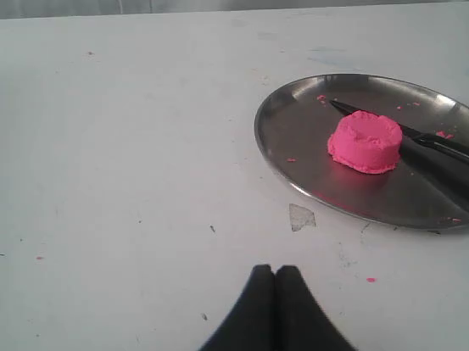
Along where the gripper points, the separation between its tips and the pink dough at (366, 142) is 253 millimetres.
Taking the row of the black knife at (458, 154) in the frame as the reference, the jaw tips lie below it.
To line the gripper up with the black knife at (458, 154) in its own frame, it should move 171 millimetres to the right and 38 millimetres down.
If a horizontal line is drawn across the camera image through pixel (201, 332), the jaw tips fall above it.
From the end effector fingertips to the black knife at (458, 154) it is 322 millimetres.
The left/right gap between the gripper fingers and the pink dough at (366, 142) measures 82 millimetres to the right.
